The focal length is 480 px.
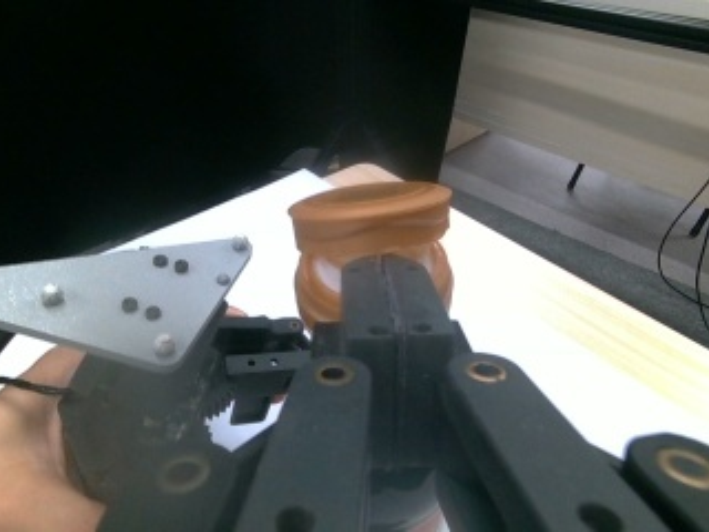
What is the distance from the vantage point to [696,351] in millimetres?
410

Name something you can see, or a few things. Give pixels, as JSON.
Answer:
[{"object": "cap", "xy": [371, 227]}]

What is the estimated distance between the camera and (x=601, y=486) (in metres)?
0.050

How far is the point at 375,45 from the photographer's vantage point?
1.093 metres

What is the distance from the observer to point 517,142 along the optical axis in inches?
79.76

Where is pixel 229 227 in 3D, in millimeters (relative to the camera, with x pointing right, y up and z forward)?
(-137, 42, 522)

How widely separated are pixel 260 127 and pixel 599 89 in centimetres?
90.2

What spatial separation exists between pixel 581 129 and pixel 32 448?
4.904ft

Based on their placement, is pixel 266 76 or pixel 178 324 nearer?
pixel 178 324

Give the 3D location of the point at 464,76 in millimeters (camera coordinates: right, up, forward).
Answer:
(349, 606, 1551)

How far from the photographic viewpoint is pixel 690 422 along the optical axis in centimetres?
35.2

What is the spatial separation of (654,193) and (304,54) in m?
1.391

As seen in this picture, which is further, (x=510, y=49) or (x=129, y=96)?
(x=510, y=49)

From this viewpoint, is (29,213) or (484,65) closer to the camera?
(29,213)

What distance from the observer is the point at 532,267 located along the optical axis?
0.494 metres

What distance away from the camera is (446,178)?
6.141ft

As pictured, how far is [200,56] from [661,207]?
5.123 feet

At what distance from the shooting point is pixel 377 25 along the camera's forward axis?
41.95 inches
